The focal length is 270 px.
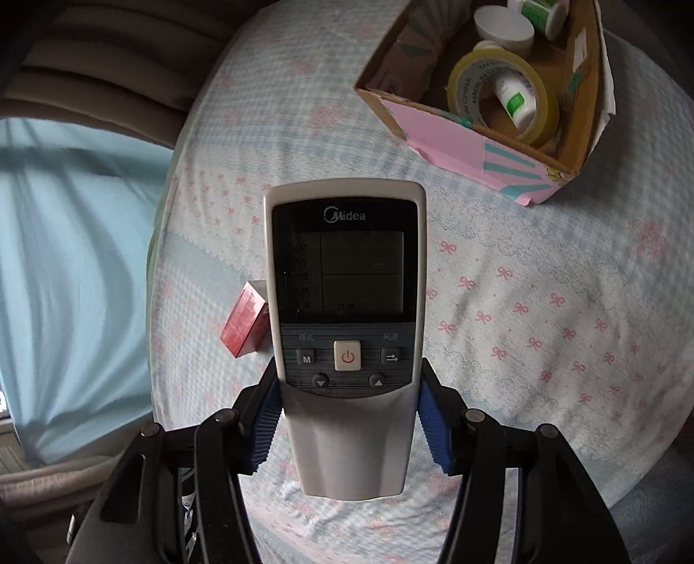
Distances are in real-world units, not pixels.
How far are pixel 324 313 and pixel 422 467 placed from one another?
29.0 cm

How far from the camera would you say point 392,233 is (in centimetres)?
8.6

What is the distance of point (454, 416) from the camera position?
0.250 ft

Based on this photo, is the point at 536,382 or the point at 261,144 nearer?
the point at 536,382

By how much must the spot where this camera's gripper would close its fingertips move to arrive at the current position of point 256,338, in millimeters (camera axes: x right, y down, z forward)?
(-127, 22, 218)

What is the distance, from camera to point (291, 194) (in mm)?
84

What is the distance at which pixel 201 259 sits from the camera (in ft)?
1.35

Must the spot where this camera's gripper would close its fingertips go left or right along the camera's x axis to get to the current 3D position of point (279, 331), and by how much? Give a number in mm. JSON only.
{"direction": "left", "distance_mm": 26}

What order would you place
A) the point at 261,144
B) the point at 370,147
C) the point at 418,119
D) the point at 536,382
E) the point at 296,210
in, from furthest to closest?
the point at 261,144 → the point at 370,147 → the point at 536,382 → the point at 418,119 → the point at 296,210

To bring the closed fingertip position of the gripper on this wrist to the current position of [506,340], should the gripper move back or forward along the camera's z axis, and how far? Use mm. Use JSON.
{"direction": "forward", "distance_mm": 94}

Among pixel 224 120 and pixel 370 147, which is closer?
pixel 370 147

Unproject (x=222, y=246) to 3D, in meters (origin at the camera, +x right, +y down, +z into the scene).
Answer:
(-0.199, -0.079, 0.384)

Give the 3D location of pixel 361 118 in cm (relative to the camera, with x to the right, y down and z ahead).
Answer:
(1.5, -20.5, 26.0)

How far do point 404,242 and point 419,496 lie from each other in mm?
350

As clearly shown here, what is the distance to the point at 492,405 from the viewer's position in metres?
0.23

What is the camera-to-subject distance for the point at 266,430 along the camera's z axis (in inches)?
3.26

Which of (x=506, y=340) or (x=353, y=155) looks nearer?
(x=506, y=340)

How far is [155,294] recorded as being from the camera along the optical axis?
19.44 inches

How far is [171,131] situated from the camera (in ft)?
1.50

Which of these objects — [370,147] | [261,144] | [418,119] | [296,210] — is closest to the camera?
[296,210]

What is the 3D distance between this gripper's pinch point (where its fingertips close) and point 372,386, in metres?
0.03

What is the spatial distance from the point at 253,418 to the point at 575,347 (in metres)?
0.28

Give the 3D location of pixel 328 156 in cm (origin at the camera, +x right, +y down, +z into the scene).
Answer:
(-2.3, -16.5, 28.5)

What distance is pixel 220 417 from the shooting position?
2.88 inches

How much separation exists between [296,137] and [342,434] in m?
0.34

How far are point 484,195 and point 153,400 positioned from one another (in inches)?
37.25

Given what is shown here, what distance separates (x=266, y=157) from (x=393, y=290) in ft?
1.09
